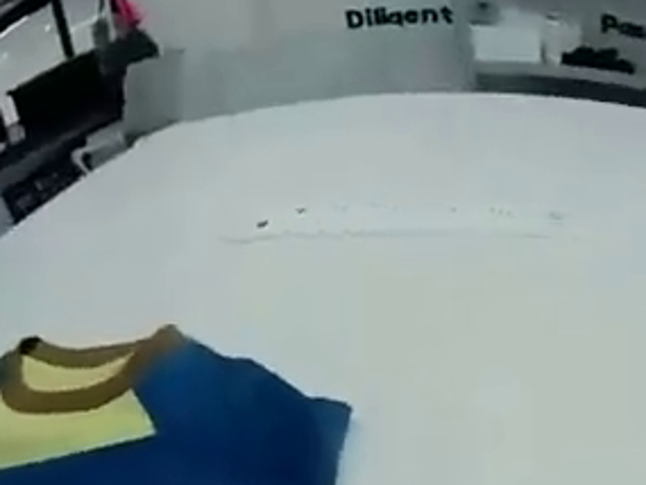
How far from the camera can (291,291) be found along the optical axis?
292 mm

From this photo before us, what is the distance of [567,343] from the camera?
0.21 metres

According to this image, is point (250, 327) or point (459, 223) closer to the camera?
point (250, 327)

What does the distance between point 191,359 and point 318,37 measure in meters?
0.90

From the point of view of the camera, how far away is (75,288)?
366 millimetres

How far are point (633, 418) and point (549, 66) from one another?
182.6 centimetres

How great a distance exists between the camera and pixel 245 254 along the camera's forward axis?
0.35 metres

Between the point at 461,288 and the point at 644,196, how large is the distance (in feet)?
0.81

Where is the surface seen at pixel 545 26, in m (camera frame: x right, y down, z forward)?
(0.856, -0.944, 1.664)

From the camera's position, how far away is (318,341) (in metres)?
0.24

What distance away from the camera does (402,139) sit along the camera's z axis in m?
0.58

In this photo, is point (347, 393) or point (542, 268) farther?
point (542, 268)

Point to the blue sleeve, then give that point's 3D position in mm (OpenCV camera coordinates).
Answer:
(289, 449), at (-13, 78, 168)

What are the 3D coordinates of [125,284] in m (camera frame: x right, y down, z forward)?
(-0.152, 0.026, 0.350)

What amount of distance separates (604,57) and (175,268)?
6.554 ft

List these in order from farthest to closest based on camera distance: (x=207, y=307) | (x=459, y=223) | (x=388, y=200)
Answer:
(x=388, y=200), (x=459, y=223), (x=207, y=307)

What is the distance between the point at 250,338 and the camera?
0.25m

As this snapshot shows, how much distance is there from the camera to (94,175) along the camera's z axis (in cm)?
79.2
